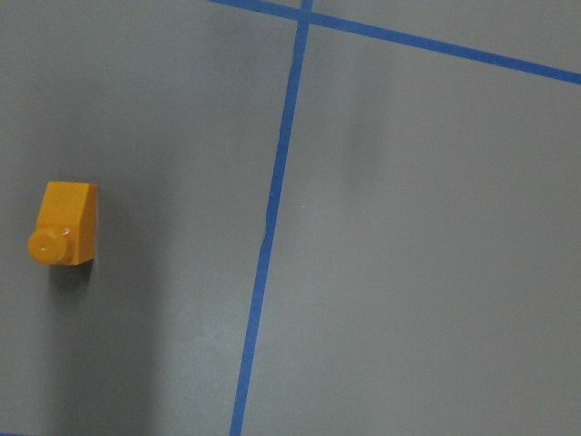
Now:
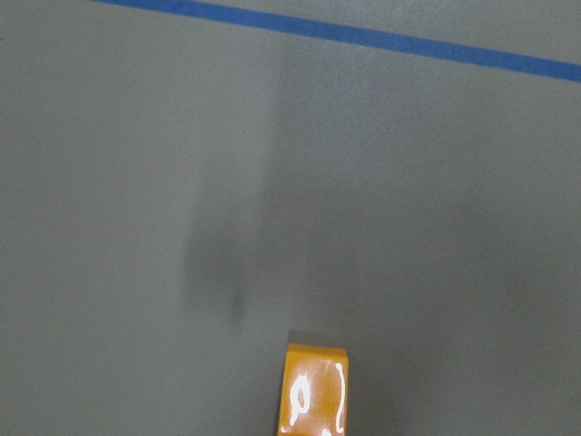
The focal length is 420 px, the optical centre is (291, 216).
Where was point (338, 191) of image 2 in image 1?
[87, 81]
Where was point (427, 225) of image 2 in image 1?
[149, 104]
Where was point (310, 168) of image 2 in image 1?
[66, 65]
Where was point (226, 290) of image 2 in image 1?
[11, 149]
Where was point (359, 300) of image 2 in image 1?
[105, 153]
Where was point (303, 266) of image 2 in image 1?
[65, 132]
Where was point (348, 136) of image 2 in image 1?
[92, 43]
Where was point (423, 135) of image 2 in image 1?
[144, 44]
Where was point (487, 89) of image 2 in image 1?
[187, 13]
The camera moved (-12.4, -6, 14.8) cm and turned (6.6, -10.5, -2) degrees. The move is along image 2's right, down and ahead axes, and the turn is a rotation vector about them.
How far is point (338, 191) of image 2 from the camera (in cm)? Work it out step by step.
In image 1: (87, 81)
Lens distortion: small
With the camera's turn undone = (87, 81) rotated by (-6.6, 10.5, 2) degrees = (183, 135)
Parallax in x = 183 − 338 = -155 px
Pixels from centre = 183 − 291 = -108 px
Depth = (focal length × move right − pixels from centre × move ahead) ÷ parallax = (420 × (-12.4) − (-108) × 14.8) ÷ (-155) = (-5208 − (-1598.4)) ÷ (-155) = -3609.6 ÷ (-155) = 23.3 cm
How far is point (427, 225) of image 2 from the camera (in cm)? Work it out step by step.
In image 1: (149, 104)
Lens distortion: small
With the camera's turn undone = (149, 104) rotated by (-6.6, 10.5, 2) degrees = (236, 155)
Parallax in x = 236 − 427 = -191 px
Pixels from centre = 236 − 291 = -55 px
Depth = (focal length × move right − pixels from centre × move ahead) ÷ parallax = (420 × (-12.4) − (-55) × 14.8) ÷ (-191) = (-5208 − (-814)) ÷ (-191) = -4394 ÷ (-191) = 23.0 cm
